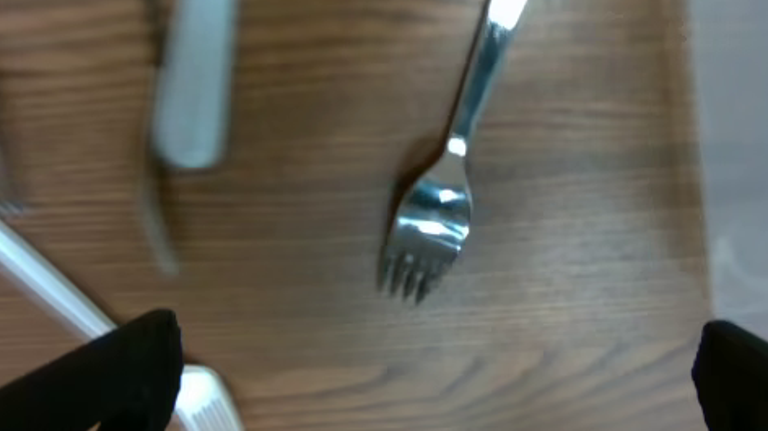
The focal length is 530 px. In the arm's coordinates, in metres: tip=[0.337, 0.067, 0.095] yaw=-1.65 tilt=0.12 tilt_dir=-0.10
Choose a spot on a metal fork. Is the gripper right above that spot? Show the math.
Metal fork: at (433, 210)
Spot straight below the gripper: (438, 145)
Offset right in the image ≈ -0.002 m
Offset up in the image ≈ -0.025 m
Image right, in the arm's axes = (cos(yaw), sin(yaw)) = (cos(-1.65), sin(-1.65)) = (-0.079, -0.997)
Image up, in the arm's axes = (-sin(yaw), cos(yaw)) = (0.997, -0.079)
Move = offset right * image right + offset up * image up = -0.002 * (-0.079, -0.997) + (-0.025) * (0.997, -0.079) = (-0.025, 0.004) m
Goal = tip + move = (0.337, 0.067) + (-0.025, 0.004) = (0.312, 0.071) m
Distance to move = sqrt((-0.025)^2 + 0.004^2) = 0.025 m
Lined up (within 0.02 m)? 0.025 >= 0.02, so no
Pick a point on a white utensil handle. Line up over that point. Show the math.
White utensil handle: at (191, 117)
Spot straight below the gripper: (438, 145)
Offset right in the image ≈ -0.089 m
Offset up in the image ≈ 0.011 m
Image right, in the arm's axes = (cos(yaw), sin(yaw)) = (cos(-1.65), sin(-1.65)) = (-0.079, -0.997)
Image up, in the arm's axes = (-sin(yaw), cos(yaw)) = (0.997, -0.079)
Move = offset right * image right + offset up * image up = -0.089 * (-0.079, -0.997) + 0.011 * (0.997, -0.079) = (0.018, 0.088) m
Goal = tip + move = (0.337, 0.067) + (0.018, 0.088) = (0.355, 0.155) m
Distance to move = sqrt(0.018^2 + 0.088^2) = 0.090 m
Lined up before moving (within 0.02 m)? 0.090 >= 0.02, so no
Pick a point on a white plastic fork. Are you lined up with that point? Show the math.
White plastic fork: at (205, 410)
Spot straight below the gripper: (438, 145)
Offset right in the image ≈ -0.104 m
Offset up in the image ≈ -0.127 m
Image right, in the arm's axes = (cos(yaw), sin(yaw)) = (cos(-1.65), sin(-1.65)) = (-0.079, -0.997)
Image up, in the arm's axes = (-sin(yaw), cos(yaw)) = (0.997, -0.079)
Move = offset right * image right + offset up * image up = -0.104 * (-0.079, -0.997) + (-0.127) * (0.997, -0.079) = (-0.118, 0.114) m
Goal = tip + move = (0.337, 0.067) + (-0.118, 0.114) = (0.219, 0.181) m
Distance to move = sqrt((-0.118)^2 + 0.114^2) = 0.164 m
Lined up (within 0.02 m)? 0.164 >= 0.02, so no
